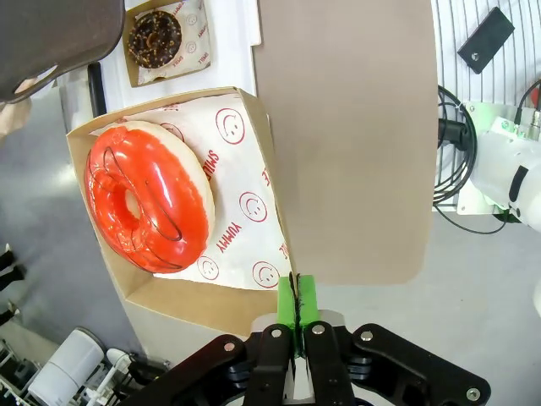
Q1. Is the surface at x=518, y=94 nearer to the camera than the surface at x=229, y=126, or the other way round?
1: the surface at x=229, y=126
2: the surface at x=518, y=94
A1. 1

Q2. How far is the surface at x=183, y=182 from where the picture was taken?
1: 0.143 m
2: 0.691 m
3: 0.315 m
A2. 1

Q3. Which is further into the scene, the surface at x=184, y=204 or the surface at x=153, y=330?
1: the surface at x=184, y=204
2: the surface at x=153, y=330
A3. 2

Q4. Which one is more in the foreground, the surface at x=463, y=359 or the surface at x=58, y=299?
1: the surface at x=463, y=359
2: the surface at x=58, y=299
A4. 1

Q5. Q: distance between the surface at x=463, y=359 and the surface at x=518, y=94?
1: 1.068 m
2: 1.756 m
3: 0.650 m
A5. 2

